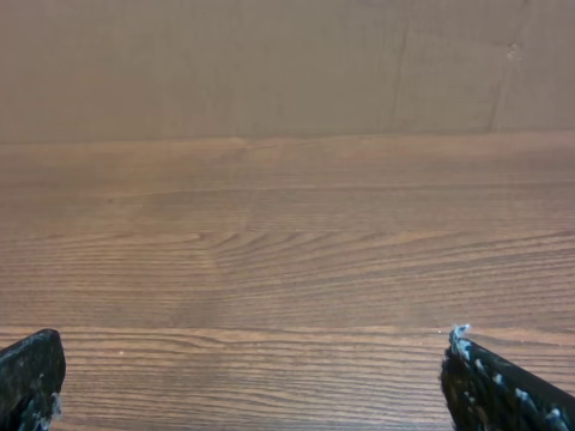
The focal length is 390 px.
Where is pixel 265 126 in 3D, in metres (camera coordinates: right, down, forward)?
(-0.035, -0.139, 0.607)

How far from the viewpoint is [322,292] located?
0.326 meters

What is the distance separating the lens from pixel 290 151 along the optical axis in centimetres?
56.4

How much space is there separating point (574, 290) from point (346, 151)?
1.029ft

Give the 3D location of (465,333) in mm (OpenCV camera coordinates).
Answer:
(129, 86, 292)

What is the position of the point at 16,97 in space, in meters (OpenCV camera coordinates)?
(-0.425, -0.185, 0.577)

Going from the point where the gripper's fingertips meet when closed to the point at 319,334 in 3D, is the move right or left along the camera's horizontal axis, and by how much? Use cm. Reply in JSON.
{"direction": "right", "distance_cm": 3.1}

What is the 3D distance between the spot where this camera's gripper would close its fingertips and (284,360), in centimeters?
18.9

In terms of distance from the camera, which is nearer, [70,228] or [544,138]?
[70,228]

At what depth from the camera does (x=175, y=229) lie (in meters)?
0.404

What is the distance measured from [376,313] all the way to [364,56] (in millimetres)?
389

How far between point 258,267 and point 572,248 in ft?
0.951

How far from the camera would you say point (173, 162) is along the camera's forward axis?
1.769 ft

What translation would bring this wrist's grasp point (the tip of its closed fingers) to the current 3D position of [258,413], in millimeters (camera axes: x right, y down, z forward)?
(-11, 89, 144)

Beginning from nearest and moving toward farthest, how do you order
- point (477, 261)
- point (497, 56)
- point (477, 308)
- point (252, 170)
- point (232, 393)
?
point (232, 393)
point (477, 308)
point (477, 261)
point (252, 170)
point (497, 56)

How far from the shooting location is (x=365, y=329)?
0.968ft

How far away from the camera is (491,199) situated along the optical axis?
44.9 cm

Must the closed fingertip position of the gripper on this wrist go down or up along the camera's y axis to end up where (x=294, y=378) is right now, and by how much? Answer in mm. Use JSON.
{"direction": "down", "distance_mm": 75}

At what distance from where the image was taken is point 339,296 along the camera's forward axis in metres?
0.323

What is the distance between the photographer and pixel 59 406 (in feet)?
0.784

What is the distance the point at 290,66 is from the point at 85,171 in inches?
12.80

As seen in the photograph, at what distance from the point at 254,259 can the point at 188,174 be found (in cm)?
20.2

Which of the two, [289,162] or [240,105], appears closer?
[289,162]

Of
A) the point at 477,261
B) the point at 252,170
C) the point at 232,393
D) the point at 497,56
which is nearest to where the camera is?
the point at 232,393

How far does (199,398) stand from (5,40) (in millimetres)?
588

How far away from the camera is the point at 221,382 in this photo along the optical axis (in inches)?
10.07

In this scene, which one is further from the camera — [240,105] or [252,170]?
[240,105]
